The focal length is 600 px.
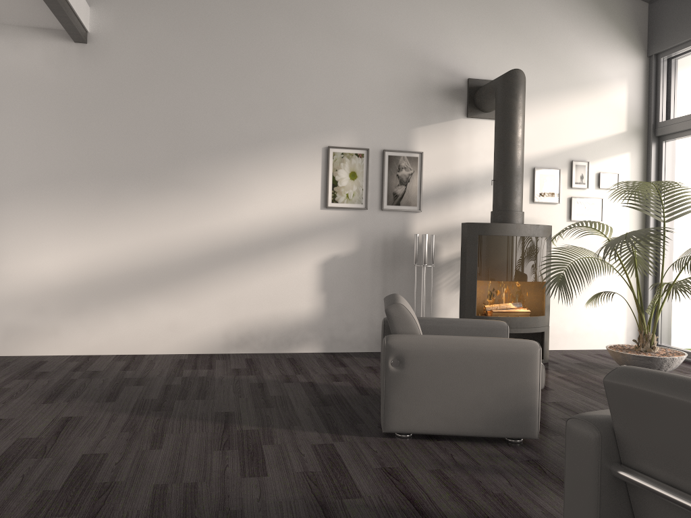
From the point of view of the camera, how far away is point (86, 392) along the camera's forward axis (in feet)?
12.9

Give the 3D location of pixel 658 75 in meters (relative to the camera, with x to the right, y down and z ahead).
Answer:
(3.24, -1.66, 6.17)

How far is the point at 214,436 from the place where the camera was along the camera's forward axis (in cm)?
313

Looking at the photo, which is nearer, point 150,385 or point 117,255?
point 150,385

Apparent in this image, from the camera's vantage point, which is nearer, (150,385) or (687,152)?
(150,385)

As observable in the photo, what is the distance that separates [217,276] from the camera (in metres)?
5.38

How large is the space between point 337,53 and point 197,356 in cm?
305

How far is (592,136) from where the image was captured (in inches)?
242

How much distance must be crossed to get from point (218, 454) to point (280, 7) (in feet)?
13.5

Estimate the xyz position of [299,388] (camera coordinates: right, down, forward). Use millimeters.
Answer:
(-325, 1072, 4208)

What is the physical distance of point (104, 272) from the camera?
5.18 m

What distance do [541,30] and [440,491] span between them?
4.98 metres

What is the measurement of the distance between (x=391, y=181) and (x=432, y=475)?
3400 millimetres

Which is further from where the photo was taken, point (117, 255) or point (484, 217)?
point (484, 217)

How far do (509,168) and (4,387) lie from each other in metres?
4.25

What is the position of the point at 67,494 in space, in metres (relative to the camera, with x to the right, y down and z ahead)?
(-1.11, 1.03, 2.39)

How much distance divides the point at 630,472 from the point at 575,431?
177mm

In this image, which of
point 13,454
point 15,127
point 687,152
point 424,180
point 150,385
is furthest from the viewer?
point 687,152

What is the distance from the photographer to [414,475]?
268 centimetres

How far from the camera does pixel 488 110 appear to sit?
5.81 metres

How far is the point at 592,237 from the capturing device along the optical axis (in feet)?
20.2

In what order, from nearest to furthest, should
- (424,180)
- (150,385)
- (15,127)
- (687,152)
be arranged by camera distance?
(150,385), (15,127), (424,180), (687,152)

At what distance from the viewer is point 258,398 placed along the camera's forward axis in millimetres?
3912
